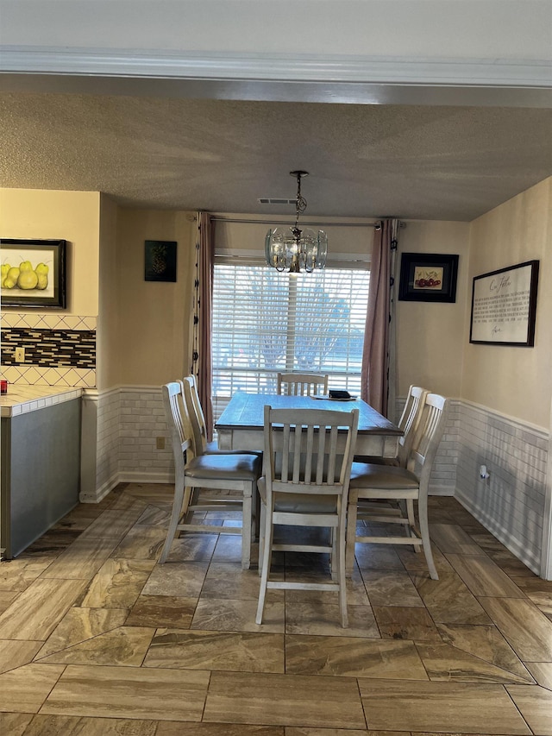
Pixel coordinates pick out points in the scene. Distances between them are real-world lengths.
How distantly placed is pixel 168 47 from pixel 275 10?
0.97ft

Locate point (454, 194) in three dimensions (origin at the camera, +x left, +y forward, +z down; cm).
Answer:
(-121, 380, -118)

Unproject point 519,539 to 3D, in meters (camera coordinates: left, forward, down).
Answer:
(-1.48, 3.40, 1.04)

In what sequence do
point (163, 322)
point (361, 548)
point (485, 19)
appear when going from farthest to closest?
point (163, 322) → point (361, 548) → point (485, 19)

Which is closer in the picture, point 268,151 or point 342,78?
point 342,78

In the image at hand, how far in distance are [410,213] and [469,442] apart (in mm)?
1862

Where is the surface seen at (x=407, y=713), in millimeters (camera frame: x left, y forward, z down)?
(-455, 1940, 1197)

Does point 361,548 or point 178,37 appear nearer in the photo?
point 178,37

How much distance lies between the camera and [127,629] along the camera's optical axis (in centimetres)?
241

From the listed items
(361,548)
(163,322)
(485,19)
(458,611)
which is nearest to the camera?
(485,19)

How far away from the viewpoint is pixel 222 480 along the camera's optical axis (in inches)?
121

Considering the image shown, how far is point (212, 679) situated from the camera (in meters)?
2.09

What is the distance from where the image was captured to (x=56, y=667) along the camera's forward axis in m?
2.13

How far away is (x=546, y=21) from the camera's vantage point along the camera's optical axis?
146 centimetres

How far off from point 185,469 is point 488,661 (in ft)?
5.65

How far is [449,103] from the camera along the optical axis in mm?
1596

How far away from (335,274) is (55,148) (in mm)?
2418

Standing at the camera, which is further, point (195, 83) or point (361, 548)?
point (361, 548)

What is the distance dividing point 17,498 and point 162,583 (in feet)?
3.26

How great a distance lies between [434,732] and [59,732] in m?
1.22

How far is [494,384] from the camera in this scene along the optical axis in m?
3.98

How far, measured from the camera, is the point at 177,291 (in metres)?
4.71

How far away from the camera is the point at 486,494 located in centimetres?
397
